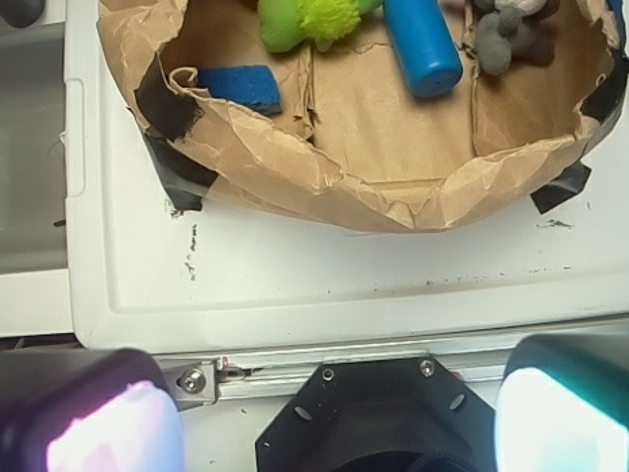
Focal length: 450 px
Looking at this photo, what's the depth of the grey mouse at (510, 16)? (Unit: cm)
The depth is 24.4 centimetres.

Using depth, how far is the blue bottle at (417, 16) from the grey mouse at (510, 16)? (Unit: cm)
About 5.3 centimetres.

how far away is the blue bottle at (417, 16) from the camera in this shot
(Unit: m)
0.257 metres.

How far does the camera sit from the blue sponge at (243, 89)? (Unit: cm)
That's 26.8 centimetres.

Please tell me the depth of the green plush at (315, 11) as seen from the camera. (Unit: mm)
255 millimetres.

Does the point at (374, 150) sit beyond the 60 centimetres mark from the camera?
No.

